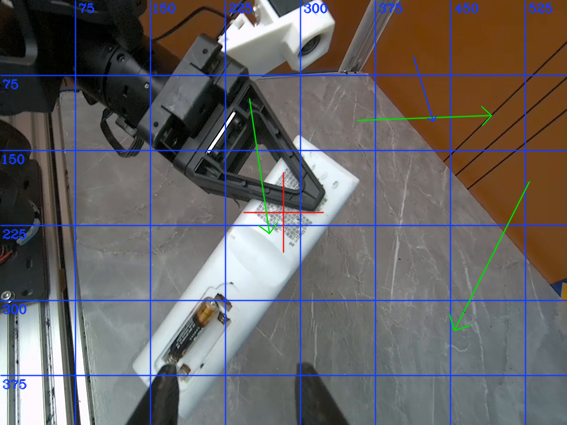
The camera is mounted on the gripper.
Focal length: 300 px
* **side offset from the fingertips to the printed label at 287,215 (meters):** right by 0.03
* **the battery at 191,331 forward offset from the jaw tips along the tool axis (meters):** 0.07
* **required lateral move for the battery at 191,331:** left
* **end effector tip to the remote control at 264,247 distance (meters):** 0.10
